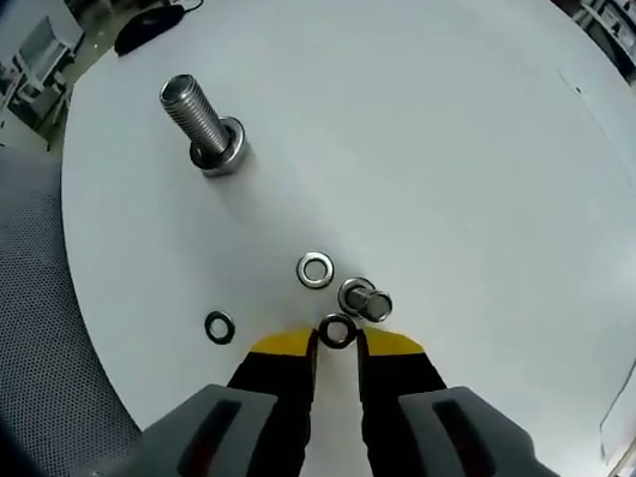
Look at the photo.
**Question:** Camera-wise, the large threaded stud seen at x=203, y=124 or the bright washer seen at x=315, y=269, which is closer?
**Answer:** The large threaded stud

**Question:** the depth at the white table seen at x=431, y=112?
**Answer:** 14.7 centimeters

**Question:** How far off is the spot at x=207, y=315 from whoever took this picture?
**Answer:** 13.1 centimeters

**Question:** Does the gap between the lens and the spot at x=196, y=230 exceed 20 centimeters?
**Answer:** No

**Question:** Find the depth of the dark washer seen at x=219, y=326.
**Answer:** 12.9 centimeters

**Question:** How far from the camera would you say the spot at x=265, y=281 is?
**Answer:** 13.3 centimeters

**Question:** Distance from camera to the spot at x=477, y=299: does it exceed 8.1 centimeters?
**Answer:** Yes

